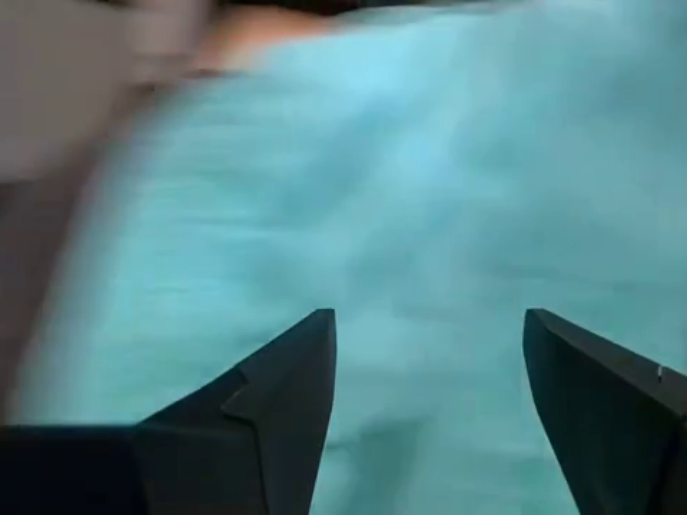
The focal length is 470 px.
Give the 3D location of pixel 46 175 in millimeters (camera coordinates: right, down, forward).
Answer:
(-154, -43, 251)

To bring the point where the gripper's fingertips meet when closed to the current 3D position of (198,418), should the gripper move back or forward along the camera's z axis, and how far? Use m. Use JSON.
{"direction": "back", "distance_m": 0.047}

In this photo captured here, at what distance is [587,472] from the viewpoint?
0.074 metres

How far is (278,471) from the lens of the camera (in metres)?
0.069

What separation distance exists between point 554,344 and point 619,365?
0.58 inches

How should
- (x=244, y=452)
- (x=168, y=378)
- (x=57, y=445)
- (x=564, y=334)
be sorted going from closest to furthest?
(x=57, y=445)
(x=244, y=452)
(x=564, y=334)
(x=168, y=378)

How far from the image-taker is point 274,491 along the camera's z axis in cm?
6.8

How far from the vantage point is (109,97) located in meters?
0.354

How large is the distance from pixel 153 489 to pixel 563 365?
0.229 ft

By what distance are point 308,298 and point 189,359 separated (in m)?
0.053

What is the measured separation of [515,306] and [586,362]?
0.130m

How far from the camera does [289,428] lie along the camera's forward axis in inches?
2.90

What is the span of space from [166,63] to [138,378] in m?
0.267

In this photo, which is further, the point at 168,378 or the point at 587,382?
the point at 168,378

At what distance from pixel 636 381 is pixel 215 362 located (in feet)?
0.512

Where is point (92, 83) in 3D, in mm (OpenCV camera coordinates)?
(-188, -131, 361)

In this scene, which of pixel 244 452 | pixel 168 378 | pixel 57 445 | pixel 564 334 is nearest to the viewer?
pixel 57 445

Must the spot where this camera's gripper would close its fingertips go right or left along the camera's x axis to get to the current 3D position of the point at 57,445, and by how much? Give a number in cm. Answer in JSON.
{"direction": "left", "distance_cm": 4.1}

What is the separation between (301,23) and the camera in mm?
391

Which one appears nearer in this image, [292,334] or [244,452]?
[244,452]

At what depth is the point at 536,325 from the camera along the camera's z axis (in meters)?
0.094

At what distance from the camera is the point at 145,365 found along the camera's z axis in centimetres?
18.8

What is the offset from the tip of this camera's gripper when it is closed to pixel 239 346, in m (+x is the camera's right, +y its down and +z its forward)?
(-0.061, 0.018, 0.082)

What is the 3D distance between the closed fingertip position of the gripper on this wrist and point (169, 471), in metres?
0.075

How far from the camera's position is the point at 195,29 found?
1.249 feet

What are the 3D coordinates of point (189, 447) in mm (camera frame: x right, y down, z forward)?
(-15, 18, 45)

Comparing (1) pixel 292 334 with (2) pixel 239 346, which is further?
(2) pixel 239 346
